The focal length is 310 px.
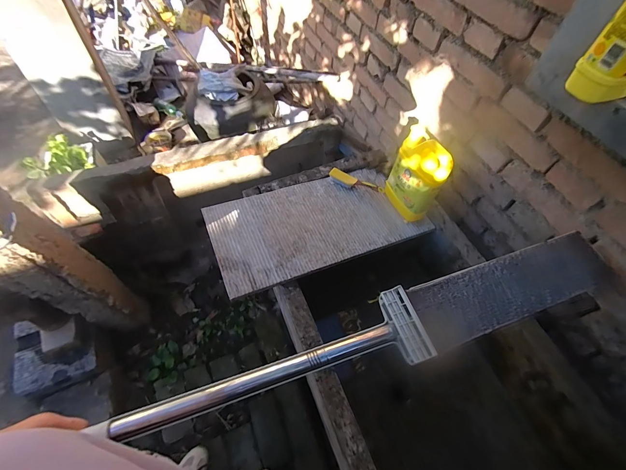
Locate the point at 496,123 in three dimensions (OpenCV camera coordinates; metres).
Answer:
(0.443, -0.270, 0.749)

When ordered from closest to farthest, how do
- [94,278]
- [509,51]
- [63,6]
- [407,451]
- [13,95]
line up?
1. [509,51]
2. [407,451]
3. [94,278]
4. [63,6]
5. [13,95]

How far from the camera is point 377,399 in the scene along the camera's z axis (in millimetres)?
862

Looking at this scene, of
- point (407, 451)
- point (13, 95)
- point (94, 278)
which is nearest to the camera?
point (407, 451)

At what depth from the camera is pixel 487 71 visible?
0.74 m

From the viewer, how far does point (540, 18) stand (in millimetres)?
601

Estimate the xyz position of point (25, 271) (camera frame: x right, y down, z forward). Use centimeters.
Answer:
(-76.7, 9.9, 82.7)

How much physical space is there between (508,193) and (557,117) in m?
0.20

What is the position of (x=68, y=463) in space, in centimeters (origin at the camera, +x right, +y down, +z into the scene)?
(-19.0, 17.8, 24.0)

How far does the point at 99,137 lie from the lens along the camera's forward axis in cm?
167.0

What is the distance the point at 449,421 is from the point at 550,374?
268 mm

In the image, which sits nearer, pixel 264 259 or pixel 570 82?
pixel 570 82

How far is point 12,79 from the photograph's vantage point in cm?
196.9

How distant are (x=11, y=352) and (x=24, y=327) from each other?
98 millimetres

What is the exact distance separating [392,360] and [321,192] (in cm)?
54.7

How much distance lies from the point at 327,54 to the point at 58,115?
1.34 meters

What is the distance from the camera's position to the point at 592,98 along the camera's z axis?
444mm

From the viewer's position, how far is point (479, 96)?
76.9 cm

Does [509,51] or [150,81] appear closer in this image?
[509,51]

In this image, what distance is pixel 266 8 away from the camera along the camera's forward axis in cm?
181.2

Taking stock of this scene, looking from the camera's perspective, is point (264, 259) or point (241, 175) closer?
point (264, 259)

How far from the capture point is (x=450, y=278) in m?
0.55

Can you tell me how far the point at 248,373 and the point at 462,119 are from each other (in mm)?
810
